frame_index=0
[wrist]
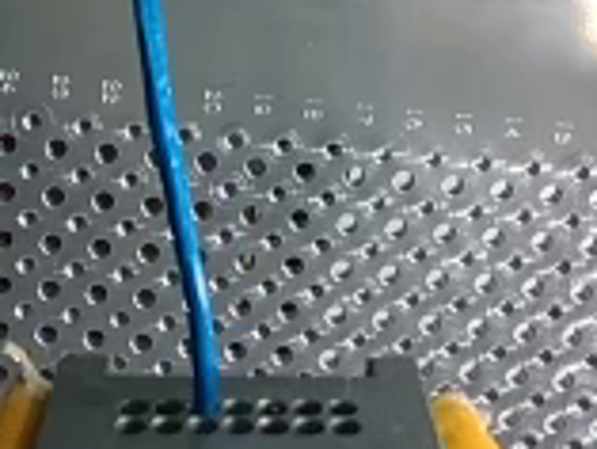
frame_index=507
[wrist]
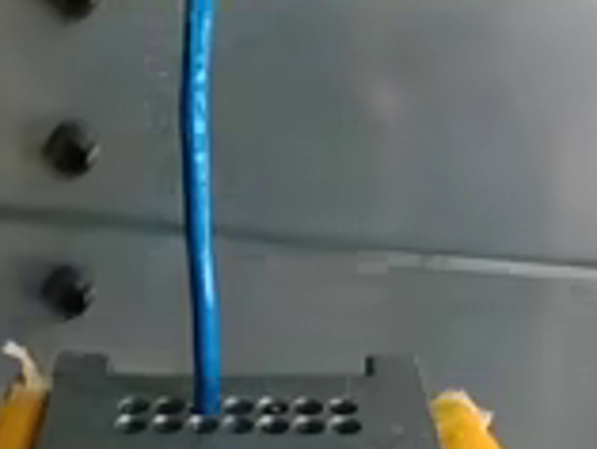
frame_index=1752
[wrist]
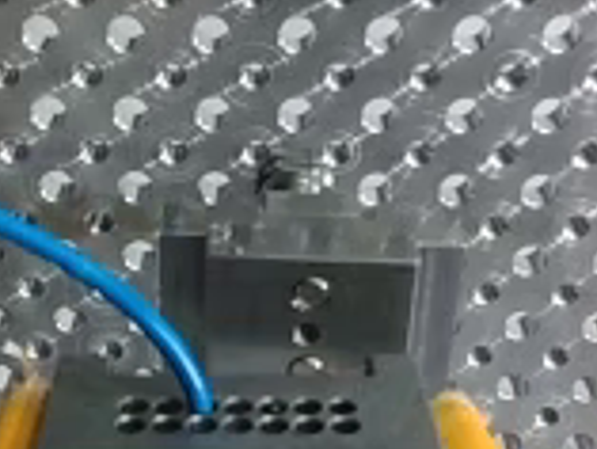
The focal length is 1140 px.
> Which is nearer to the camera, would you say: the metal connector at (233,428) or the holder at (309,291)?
The metal connector.
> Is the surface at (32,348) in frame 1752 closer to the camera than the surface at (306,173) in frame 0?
Yes.
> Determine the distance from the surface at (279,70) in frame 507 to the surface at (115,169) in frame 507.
About 0.036 m.
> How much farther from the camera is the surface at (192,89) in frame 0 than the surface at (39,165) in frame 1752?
0.164 m.
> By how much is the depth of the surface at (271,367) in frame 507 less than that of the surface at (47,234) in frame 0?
0.228 m.
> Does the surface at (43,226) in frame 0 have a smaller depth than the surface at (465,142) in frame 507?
No.
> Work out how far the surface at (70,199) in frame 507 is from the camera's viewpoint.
About 0.219 m.
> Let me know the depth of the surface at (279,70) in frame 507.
About 0.212 m.
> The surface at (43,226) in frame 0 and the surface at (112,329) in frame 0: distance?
About 0.052 m.
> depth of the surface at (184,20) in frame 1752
About 0.265 m.
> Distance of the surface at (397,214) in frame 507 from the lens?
About 0.221 m.
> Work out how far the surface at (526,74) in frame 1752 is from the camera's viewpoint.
About 0.272 m.
